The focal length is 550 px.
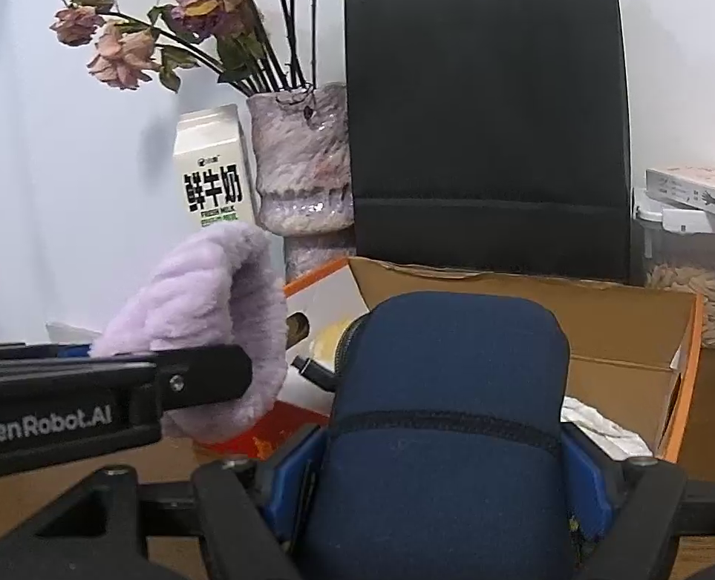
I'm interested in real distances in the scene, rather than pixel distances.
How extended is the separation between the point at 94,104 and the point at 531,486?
3.151 feet

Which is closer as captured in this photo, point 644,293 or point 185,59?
point 644,293

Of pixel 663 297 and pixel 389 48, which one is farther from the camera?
pixel 389 48

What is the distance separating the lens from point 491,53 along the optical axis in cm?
41.1

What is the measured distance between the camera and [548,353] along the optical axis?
0.477ft

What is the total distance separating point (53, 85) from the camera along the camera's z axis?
89.3 centimetres

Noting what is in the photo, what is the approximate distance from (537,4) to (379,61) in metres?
0.151

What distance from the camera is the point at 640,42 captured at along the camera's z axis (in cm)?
43.5

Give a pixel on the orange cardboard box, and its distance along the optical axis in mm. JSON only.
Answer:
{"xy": [687, 363], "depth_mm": 265}

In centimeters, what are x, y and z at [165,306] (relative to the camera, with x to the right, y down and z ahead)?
(-6.6, 0.5, 18.1)

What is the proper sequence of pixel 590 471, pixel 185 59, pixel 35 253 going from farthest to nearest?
pixel 35 253 > pixel 185 59 > pixel 590 471

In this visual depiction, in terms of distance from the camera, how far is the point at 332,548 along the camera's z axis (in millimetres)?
106

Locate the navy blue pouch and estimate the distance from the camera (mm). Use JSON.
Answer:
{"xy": [450, 423], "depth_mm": 124}

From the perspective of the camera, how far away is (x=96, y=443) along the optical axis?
0.110m

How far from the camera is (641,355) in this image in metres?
0.391

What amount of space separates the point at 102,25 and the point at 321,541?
0.651 meters

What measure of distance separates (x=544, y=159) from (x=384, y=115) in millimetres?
151

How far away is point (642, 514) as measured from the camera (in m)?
0.069

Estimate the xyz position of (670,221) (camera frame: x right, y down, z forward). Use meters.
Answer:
(0.238, -0.055, 0.372)
